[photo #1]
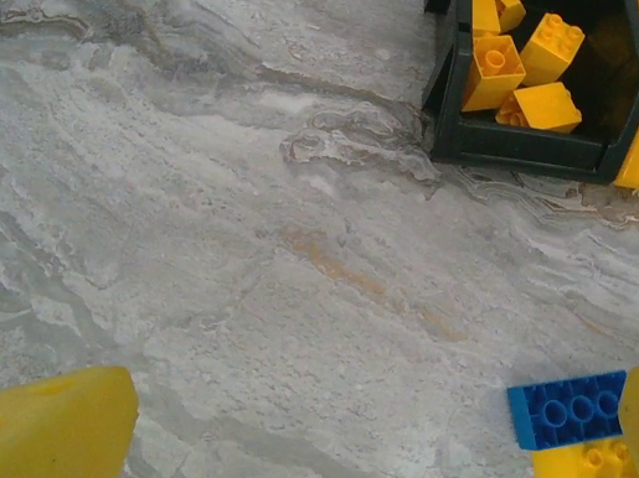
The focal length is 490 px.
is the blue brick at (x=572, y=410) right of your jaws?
Yes
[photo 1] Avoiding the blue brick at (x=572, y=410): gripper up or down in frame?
Up
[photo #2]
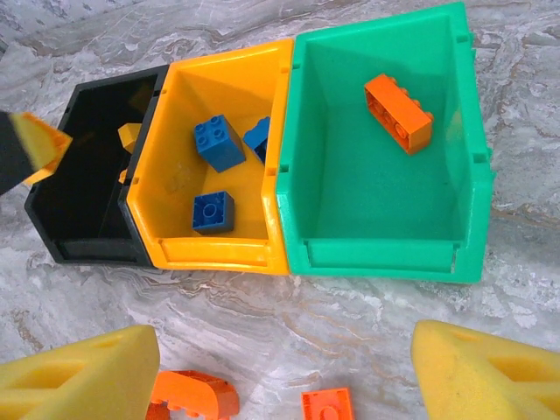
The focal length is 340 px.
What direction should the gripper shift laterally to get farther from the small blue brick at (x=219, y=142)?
Right
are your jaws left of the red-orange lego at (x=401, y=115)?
Yes
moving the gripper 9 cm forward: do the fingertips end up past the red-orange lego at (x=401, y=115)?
No
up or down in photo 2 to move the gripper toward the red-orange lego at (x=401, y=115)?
Up
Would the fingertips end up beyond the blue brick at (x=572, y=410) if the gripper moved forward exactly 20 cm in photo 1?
Yes
